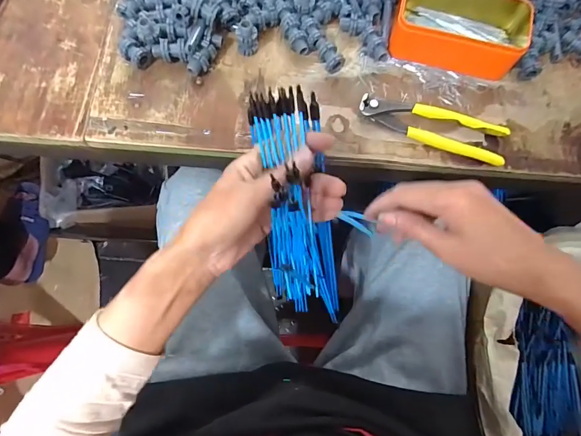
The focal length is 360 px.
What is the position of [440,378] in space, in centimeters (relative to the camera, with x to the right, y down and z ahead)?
(18.3, 19.6, 43.3)

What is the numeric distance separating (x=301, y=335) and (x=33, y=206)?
0.78 meters

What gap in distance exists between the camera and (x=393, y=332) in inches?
17.54

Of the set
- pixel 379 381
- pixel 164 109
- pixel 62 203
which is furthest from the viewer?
pixel 62 203

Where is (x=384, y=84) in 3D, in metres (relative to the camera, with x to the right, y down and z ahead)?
(0.111, -0.156, 0.427)

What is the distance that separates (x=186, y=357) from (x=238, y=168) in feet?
0.80

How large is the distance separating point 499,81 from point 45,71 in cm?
52.5

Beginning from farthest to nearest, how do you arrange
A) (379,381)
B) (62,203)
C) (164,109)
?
(62,203) → (379,381) → (164,109)

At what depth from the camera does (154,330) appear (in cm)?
29.5

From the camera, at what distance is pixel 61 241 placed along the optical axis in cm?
106.2

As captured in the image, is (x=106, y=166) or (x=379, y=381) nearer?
(x=379, y=381)

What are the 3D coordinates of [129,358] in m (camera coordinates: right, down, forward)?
(-0.133, 0.116, 0.294)

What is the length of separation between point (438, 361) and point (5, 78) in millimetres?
603

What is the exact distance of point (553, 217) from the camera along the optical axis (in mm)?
853

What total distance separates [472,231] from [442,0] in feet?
1.07

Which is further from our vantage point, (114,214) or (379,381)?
(114,214)

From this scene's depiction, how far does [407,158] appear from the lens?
39.8cm

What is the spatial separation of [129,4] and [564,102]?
517 mm

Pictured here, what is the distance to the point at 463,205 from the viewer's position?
0.27 m

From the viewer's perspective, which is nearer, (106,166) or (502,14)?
(502,14)

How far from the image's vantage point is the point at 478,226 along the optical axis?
10.15 inches

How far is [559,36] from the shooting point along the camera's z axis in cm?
43.1

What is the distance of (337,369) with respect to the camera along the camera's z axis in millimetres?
474
